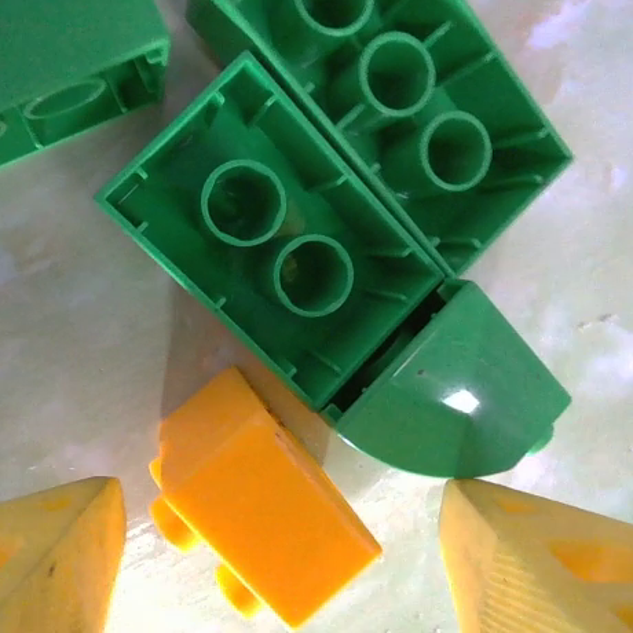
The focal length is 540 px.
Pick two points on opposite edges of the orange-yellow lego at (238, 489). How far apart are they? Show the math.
Physical size ≈ 4.1 cm
Edges: (174, 415), (332, 597)
Size in pixels = √((332 - 174)² + (597 - 415)²) = 241 px
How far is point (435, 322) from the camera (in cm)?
8.3
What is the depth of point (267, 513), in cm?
7.9
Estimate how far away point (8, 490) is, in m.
0.101
